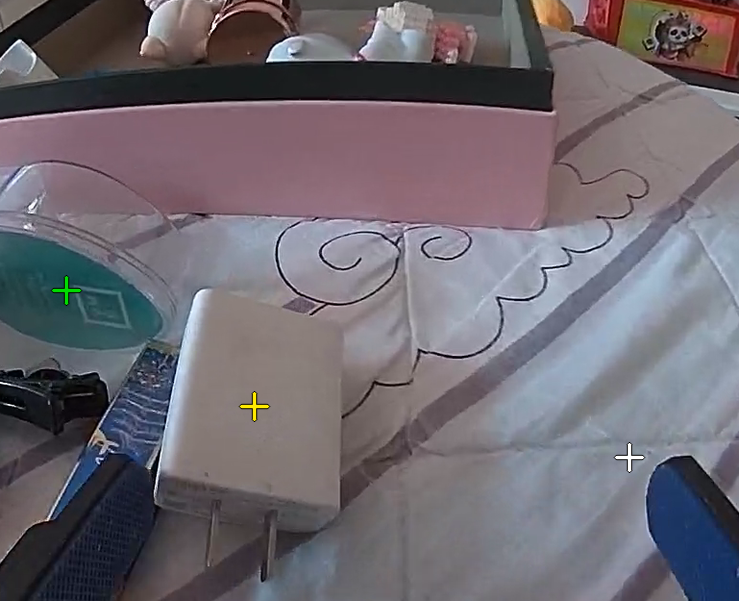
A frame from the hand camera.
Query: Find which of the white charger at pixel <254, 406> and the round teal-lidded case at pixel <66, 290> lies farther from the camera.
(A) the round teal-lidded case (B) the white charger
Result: A
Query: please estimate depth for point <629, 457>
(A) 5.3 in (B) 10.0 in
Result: A
